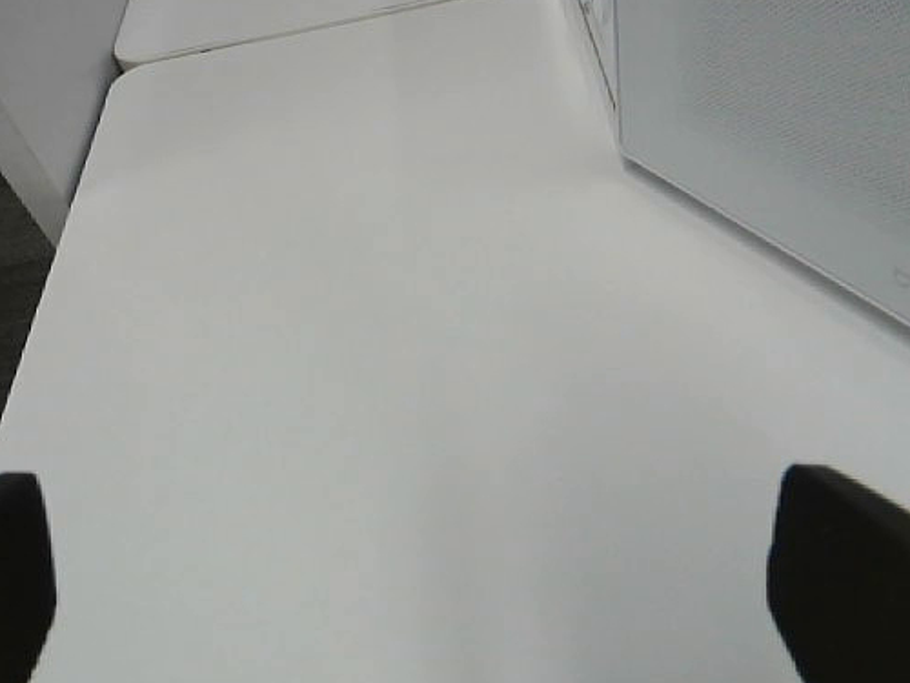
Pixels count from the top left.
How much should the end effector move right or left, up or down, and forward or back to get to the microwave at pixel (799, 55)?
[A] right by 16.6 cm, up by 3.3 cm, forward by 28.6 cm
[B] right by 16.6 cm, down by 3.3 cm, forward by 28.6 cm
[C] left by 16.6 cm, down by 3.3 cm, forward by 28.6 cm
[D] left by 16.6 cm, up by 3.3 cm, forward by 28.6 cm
[A]
